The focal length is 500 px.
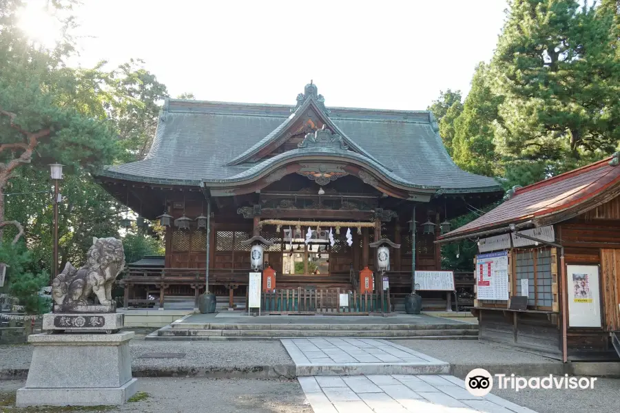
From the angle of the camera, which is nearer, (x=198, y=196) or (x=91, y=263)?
(x=91, y=263)

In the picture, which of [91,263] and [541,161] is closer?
[91,263]

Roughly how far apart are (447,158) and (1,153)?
1636 cm

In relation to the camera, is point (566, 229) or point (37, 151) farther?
point (37, 151)

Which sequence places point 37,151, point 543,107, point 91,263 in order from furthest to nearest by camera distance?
point 543,107, point 37,151, point 91,263

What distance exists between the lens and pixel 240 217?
60.3ft

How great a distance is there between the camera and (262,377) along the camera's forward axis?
26.6 ft

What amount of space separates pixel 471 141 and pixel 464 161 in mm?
2560

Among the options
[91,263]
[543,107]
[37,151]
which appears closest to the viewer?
[91,263]

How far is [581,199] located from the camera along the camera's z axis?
829 centimetres

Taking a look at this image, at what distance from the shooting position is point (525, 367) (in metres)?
8.48

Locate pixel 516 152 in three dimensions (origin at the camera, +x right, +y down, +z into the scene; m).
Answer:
(7.66, -2.01, 18.45)

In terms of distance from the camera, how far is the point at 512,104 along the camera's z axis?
1806 centimetres

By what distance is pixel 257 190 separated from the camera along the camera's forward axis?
51.2 ft

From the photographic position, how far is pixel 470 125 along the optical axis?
28.9 metres

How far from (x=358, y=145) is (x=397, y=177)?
4563mm

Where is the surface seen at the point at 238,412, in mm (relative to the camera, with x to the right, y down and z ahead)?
(-866, 2481, 5980)

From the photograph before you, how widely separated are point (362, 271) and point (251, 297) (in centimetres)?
361

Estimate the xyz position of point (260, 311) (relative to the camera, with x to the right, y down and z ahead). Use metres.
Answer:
(-1.49, 3.13, 14.81)

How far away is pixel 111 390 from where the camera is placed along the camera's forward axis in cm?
627

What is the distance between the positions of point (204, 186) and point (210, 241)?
11.2ft

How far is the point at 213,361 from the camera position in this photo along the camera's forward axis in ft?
28.5

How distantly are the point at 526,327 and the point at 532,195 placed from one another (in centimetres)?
309
